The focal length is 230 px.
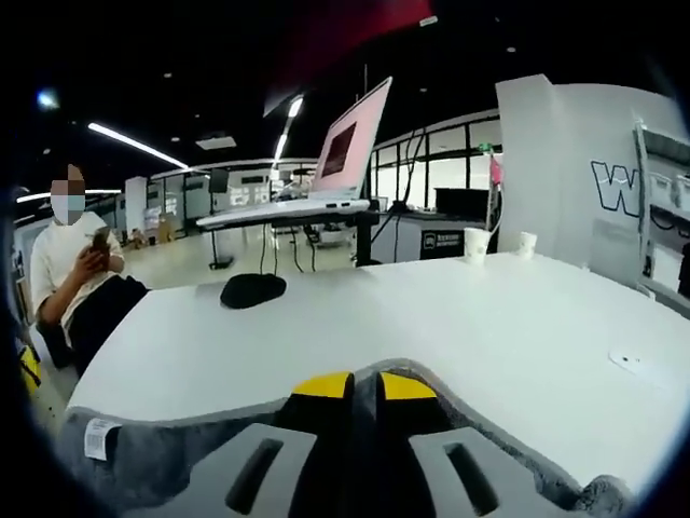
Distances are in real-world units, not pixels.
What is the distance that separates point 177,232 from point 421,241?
606.2 centimetres

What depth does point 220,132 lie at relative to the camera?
11.387 feet

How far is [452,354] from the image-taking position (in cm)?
19.3

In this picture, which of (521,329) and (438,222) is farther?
(438,222)

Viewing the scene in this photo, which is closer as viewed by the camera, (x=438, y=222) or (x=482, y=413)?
(x=482, y=413)

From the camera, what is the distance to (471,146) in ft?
9.612

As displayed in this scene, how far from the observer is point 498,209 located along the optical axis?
6.803 ft

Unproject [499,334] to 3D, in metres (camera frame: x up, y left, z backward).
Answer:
(-0.075, -0.166, -0.220)

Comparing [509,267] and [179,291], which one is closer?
[179,291]

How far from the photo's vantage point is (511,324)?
0.237m

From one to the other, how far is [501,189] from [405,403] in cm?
262.0

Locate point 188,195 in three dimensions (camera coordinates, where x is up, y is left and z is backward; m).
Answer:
(1.929, 4.402, -4.512)

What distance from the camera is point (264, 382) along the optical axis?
0.153 m

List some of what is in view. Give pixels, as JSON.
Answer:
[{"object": "seated person", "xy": [66, 281]}, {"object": "small white label", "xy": [99, 437]}]

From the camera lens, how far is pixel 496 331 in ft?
0.736

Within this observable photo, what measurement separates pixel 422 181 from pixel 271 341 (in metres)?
4.585

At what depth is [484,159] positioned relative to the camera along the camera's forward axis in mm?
2792

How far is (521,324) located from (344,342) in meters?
0.227
